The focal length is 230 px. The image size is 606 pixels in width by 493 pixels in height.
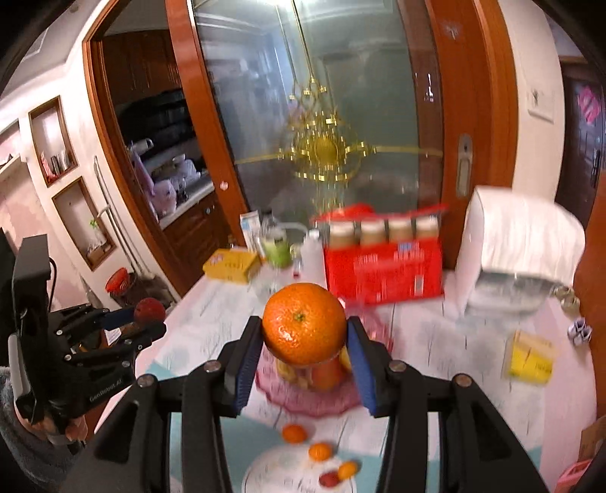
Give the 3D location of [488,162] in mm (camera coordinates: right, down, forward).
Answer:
(422, -227, 368)

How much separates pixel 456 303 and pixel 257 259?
23.76 inches

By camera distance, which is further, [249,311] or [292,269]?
[292,269]

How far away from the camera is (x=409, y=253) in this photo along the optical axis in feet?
1.546

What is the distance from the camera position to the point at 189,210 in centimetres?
146.9

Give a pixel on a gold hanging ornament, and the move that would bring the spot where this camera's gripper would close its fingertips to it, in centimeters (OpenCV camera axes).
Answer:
[322, 152], offset (4.6, -31.8, 42.3)

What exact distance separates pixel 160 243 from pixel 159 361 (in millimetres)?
925

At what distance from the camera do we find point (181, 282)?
1391 mm

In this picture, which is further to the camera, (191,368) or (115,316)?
(191,368)

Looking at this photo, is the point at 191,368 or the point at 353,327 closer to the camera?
the point at 353,327

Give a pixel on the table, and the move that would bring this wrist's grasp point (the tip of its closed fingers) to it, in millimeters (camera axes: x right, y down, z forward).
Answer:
[449, 349], offset (318, 156, 278)

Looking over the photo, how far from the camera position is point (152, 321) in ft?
0.603

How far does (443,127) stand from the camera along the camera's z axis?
15.36 inches

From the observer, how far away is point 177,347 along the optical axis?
543 millimetres

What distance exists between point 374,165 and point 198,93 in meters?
0.571

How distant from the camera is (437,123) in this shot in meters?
0.397

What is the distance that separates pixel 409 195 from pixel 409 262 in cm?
19.9

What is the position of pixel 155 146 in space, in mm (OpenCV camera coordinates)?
(-1295, -999, 1524)

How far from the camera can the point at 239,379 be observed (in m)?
0.069

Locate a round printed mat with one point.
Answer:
(272, 470)
